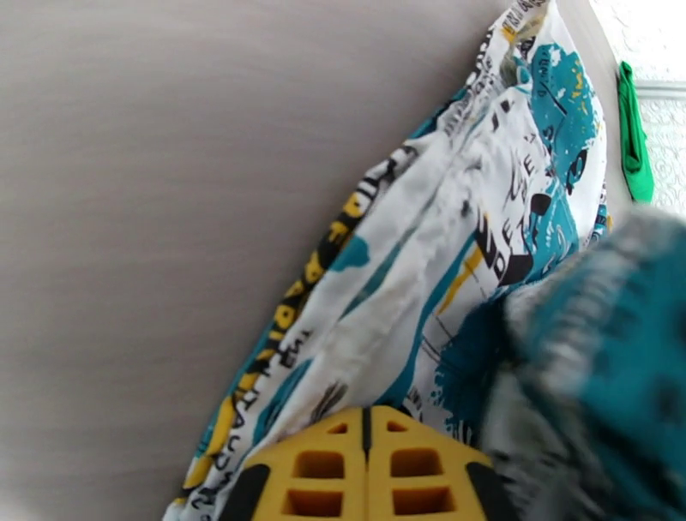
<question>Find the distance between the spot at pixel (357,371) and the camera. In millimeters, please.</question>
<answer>80 mm.</answer>
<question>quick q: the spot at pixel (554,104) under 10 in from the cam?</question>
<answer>Yep.</answer>
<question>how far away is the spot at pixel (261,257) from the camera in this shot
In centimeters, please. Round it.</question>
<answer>7 cm.</answer>
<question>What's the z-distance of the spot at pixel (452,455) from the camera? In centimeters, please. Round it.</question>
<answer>6 cm.</answer>
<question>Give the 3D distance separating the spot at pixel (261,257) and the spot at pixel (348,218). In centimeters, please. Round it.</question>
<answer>2 cm.</answer>
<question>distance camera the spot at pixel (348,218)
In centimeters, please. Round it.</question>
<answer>8 cm.</answer>
